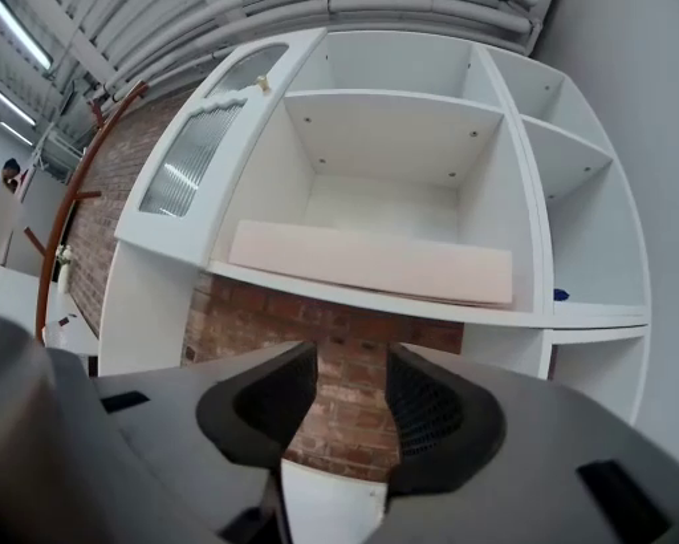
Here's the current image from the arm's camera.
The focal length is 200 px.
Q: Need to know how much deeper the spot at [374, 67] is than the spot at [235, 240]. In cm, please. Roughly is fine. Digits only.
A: 15
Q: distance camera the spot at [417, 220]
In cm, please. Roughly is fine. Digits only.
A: 44
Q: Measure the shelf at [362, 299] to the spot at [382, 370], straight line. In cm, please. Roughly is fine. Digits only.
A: 36
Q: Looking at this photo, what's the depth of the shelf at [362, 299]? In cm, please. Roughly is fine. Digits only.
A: 20
